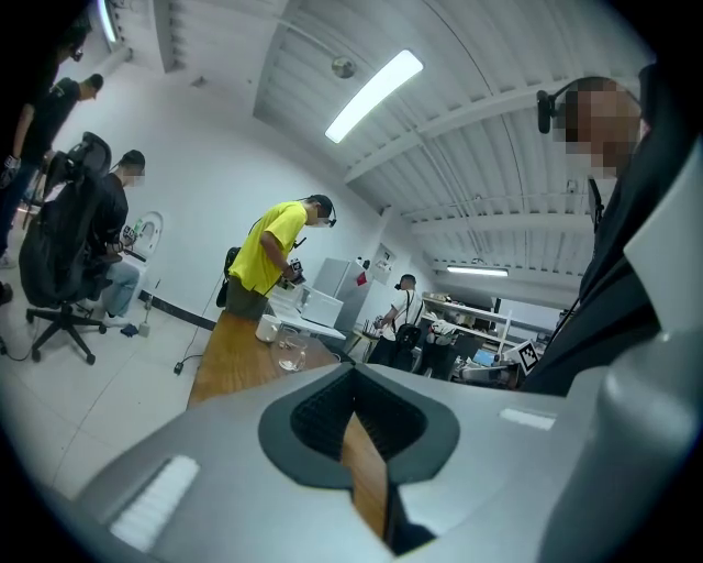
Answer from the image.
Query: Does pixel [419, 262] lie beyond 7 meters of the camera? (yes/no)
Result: No.
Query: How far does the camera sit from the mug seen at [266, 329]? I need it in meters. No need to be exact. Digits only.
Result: 0.6
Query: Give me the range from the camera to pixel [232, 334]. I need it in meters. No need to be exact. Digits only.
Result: 0.5
